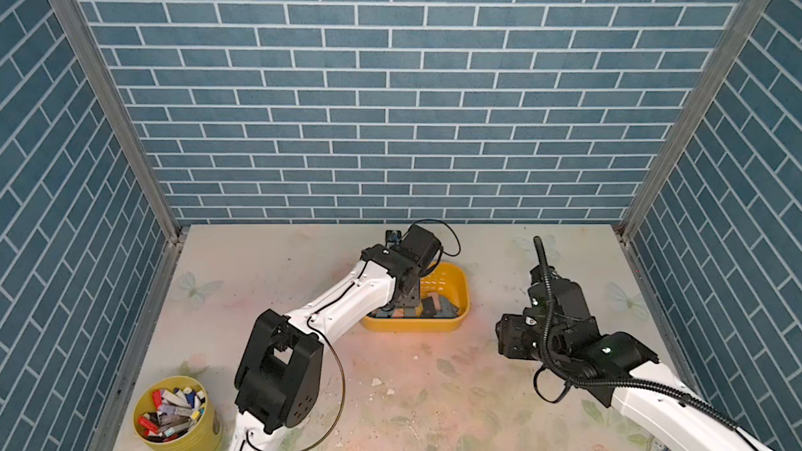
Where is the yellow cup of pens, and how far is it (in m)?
(172, 415), 0.806 m
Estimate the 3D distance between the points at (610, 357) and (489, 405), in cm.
40.4
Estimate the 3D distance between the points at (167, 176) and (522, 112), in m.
0.83
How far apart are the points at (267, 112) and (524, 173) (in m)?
0.60
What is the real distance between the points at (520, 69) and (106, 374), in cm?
103.2
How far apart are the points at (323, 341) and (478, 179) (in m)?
0.71
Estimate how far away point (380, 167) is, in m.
1.12
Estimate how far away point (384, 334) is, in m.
1.03
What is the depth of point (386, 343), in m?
1.02
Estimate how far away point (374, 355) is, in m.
1.00
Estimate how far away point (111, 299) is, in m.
0.99
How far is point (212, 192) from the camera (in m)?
1.18
